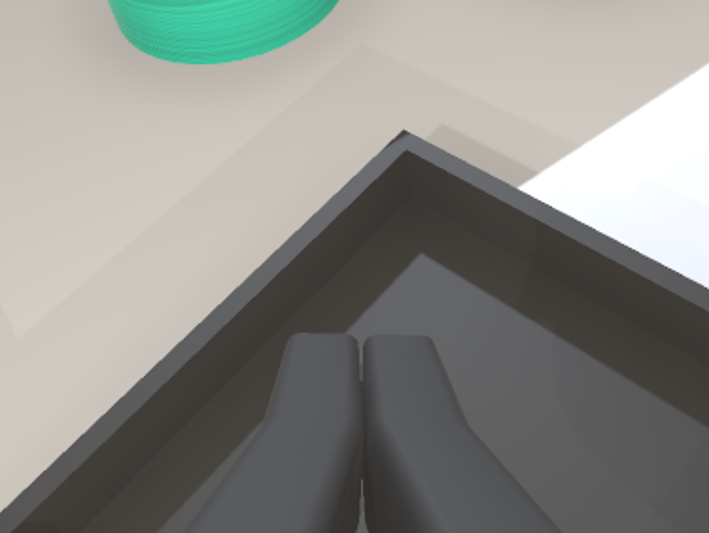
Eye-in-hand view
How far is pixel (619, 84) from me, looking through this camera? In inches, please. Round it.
12 inches

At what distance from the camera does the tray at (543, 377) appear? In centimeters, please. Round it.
24 centimeters

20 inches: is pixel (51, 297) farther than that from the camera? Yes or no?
No

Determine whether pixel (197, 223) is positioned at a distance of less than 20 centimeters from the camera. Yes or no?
No

